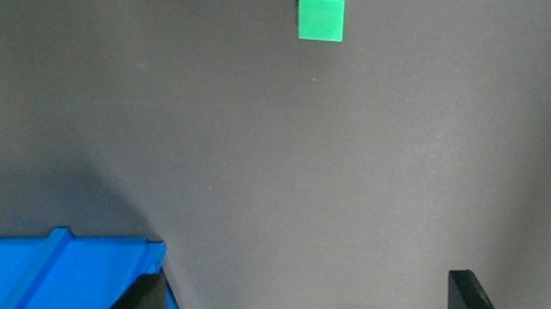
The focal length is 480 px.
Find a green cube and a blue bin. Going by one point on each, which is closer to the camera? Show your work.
Green cube: at (323, 0), depth ≈ 37.1 cm
Blue bin: at (18, 293), depth ≈ 50.6 cm
Compare the depths: 37.1 < 50.6
Answer: green cube
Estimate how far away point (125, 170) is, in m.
0.527
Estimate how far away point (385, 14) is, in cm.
40.9
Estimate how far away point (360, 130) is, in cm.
47.8
